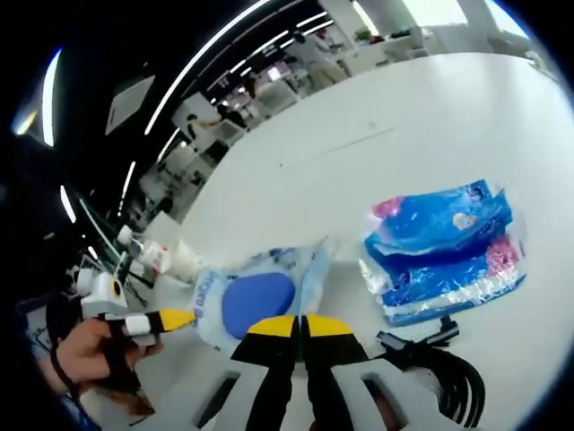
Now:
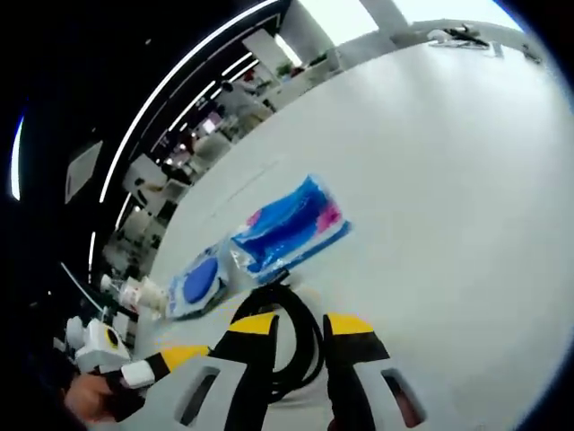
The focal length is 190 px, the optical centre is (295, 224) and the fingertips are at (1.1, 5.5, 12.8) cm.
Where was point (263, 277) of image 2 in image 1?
[403, 318]
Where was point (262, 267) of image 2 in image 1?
[402, 300]
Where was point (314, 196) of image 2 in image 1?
[501, 223]
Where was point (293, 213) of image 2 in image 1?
[471, 236]
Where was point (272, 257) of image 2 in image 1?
[419, 288]
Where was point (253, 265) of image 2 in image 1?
[389, 293]
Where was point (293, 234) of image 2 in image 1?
[452, 263]
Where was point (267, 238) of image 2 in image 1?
[421, 258]
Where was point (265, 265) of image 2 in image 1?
[408, 298]
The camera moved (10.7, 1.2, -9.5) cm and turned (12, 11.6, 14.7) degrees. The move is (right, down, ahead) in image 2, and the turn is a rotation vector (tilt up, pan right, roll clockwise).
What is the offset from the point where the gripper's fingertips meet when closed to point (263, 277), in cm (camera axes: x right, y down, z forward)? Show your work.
Same point in image 1: (403, 318)
Lens distortion: too large to triangulate
Depth ≈ 20.4 cm
Right of the camera ≈ -3.6 cm
Down from the camera ≈ 5.9 cm
From the fingertips = (right, down, depth) - fingertips = (-3.6, 5.9, 20.4) - (1.1, 5.5, 12.8) = (-4.7, 0.4, 7.6) cm
Between the fingers? no
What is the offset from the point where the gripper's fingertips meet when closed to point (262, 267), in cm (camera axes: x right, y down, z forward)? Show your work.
Same point in image 1: (402, 300)
Lens distortion: too large to triangulate
Depth ≈ 21.2 cm
Right of the camera ≈ -3.9 cm
Down from the camera ≈ 4.9 cm
From the fingertips = (right, down, depth) - fingertips = (-3.9, 4.9, 21.2) - (1.1, 5.5, 12.8) = (-5.0, -0.6, 8.4) cm
Between the fingers? no
